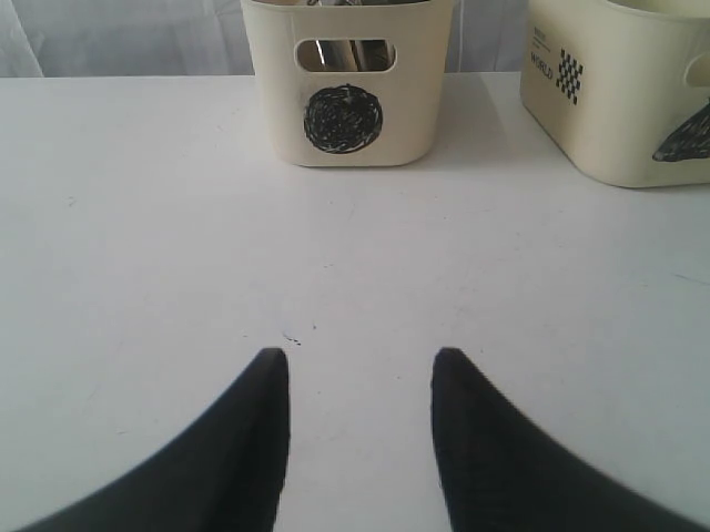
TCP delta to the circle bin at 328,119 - Left by 0.02 m, then up by 0.01 m, then forward by 0.37 m.
